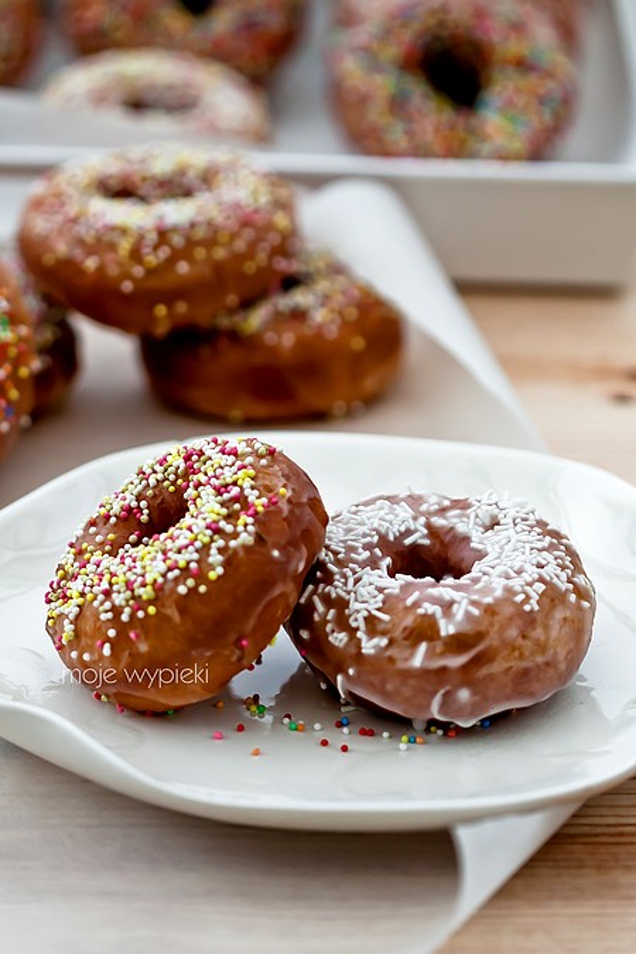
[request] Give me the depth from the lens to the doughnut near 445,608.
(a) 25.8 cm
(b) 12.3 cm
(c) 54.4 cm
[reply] (c)
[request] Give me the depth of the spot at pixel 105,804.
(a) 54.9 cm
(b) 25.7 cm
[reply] (a)
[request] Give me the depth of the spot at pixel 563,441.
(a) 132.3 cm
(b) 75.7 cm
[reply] (b)
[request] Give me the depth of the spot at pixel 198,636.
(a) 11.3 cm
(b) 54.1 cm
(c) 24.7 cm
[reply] (b)
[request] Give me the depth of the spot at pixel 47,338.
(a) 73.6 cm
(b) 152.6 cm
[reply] (a)
